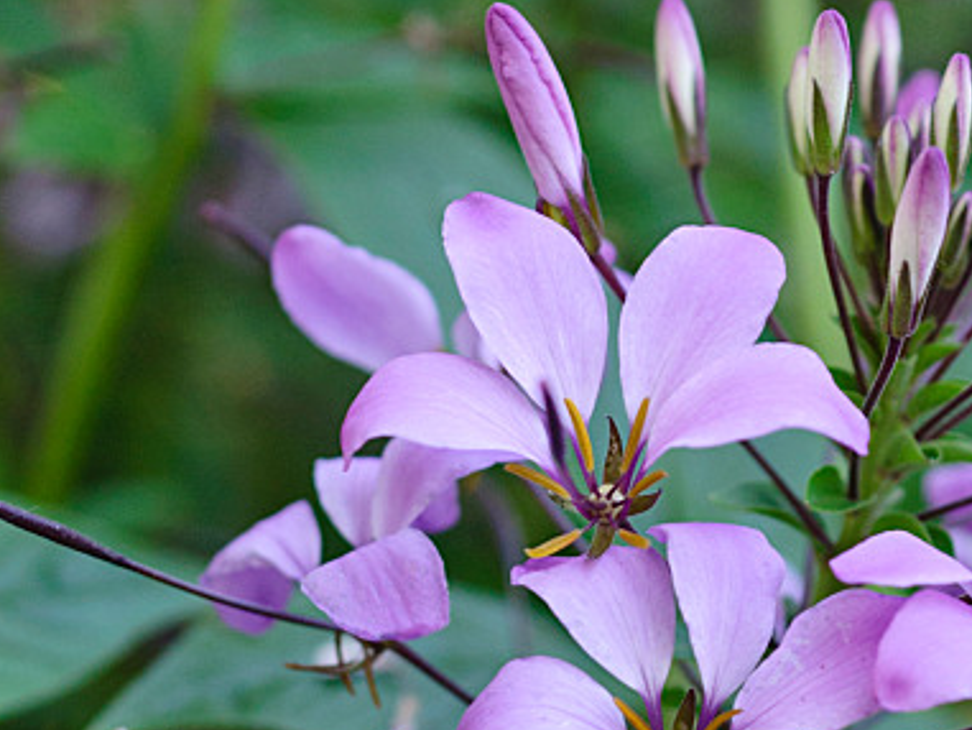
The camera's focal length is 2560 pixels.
The spider flower at (570, 366) and the spot at pixel (154, 80) sit about sixteen centimetres from each other.
From where the picture was taken, the flower cluster at (929, 521) is about twenty-three centimetres away.
A straight line from the flower cluster at (929, 521) to the green leaf at (258, 695) would be seven centimetres long.
Seen from the camera, the green leaf at (258, 695) lies further off than the spider flower at (570, 366) by about three centimetres.
The range from the camera to the green stem at (177, 136) is thirty-five centimetres.
